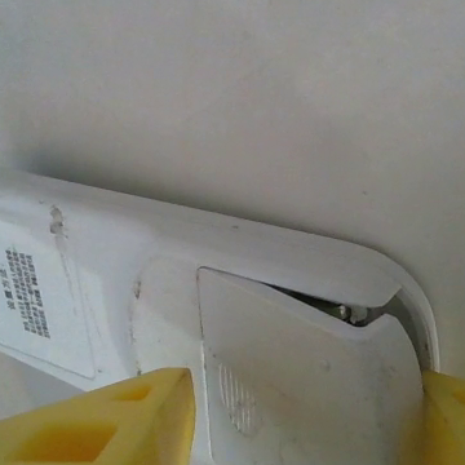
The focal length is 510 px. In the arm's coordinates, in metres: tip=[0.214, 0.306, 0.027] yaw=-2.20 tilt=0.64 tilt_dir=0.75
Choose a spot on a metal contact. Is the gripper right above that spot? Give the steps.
Metal contact: pixel (346, 311)
Going straight down, the gripper lands at: (303, 394)
Error right in the picture ≈ 0.007 m
Error up in the picture ≈ 0.019 m
Picture right, in the arm's axes = (cos(yaw), sin(yaw)) = (cos(-2.20), sin(-2.20)) = (-0.589, -0.808)
Picture up, in the arm's axes = (-sin(yaw), cos(yaw)) = (0.808, -0.589)
Move = error right × picture right + error up × picture up = 0.007 × (-0.589, -0.808) + 0.019 × (0.808, -0.589) = (0.011, -0.017) m
Target = tip + move = (0.214, 0.306) + (0.011, -0.017) = (0.225, 0.289) m
Distance to move = √(0.011² + (-0.017)²) = 0.02025 m
Lined up (within 0.02 m)? 0.02025 ≥ 0.02, so no
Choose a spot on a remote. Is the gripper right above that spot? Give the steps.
Remote: pixel (79, 252)
Going straight down, the gripper lands at: (303, 394)
Error right in the picture ≈ -0.057 m
Error up in the picture ≈ 0.015 m
Picture right, in the arm's axes = (cos(yaw), sin(yaw)) = (cos(-2.20), sin(-2.20)) = (-0.589, -0.808)
Picture up, in the arm's axes = (-sin(yaw), cos(yaw)) = (0.808, -0.589)
Move = error right × picture right + error up × picture up = -0.057 × (-0.589, -0.808) + 0.015 × (0.808, -0.589) = (0.046, 0.037) m
Target = tip + move = (0.214, 0.306) + (0.046, 0.037) = (0.260, 0.343) m
Distance to move = √(0.046² + 0.037²) = 0.059 m
Lined up (within 0.02 m)? 0.059 ≥ 0.02, so no
